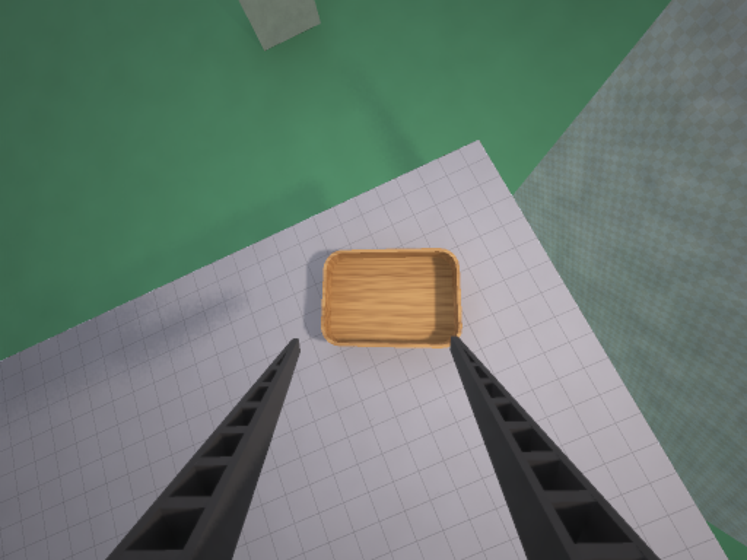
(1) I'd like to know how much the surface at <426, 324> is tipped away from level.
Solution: approx. 0 deg
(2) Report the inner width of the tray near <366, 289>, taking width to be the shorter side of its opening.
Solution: approx. 136 millimeters
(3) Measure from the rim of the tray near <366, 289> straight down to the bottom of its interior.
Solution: approx. 37 millimeters
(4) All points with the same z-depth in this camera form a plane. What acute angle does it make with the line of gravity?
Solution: approx. 78 deg
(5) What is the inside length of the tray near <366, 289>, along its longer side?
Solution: approx. 195 millimeters
